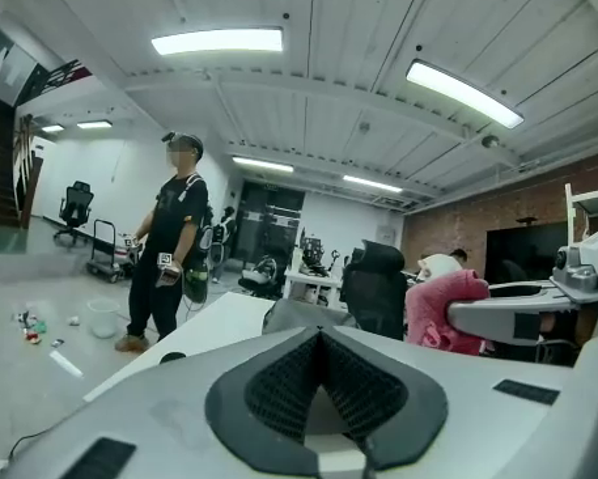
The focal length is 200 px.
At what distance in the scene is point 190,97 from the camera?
2420 mm

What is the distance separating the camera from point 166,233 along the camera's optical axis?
3.737 feet

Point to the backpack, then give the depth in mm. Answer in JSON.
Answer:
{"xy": [300, 317], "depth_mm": 603}

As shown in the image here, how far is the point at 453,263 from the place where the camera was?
7.082 feet

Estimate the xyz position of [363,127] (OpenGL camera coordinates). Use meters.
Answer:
(0.897, 1.603, -2.494)

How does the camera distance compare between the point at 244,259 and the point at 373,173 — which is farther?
the point at 244,259

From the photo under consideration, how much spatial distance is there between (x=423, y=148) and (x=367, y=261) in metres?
2.723

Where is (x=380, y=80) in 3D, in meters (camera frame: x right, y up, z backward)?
(0.826, 1.679, -1.623)

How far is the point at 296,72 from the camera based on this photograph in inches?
70.25

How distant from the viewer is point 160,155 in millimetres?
3076

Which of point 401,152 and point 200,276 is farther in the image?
point 401,152

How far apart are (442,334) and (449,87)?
6.283 feet

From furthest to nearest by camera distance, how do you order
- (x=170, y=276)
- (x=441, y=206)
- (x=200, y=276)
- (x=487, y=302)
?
(x=441, y=206) > (x=200, y=276) > (x=170, y=276) > (x=487, y=302)

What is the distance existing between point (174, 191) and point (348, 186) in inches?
149.92

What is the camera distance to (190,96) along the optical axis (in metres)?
2.384

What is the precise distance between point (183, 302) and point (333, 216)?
11.532ft

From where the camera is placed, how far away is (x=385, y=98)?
5.951 ft

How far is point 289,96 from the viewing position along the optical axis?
2.224 m
